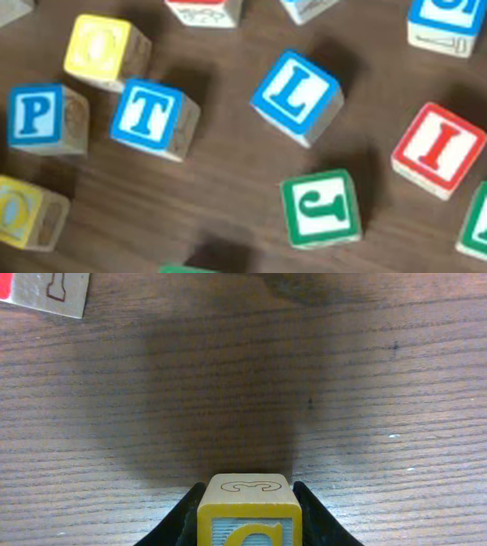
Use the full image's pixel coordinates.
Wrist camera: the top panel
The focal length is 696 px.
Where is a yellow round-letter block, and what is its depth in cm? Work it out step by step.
Location: (103, 50)
Endpoints: (68, 43), (149, 63)
Apparent span = √((149 - 68)² + (63 - 43)²) = 83 px
Real span ≈ 4.1 cm
Distance = focal length · real span / apparent span = 696 · 4.1 / 83 = 34.4 cm
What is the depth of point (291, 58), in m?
0.313
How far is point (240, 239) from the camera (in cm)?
34.2
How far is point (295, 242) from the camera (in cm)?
30.5
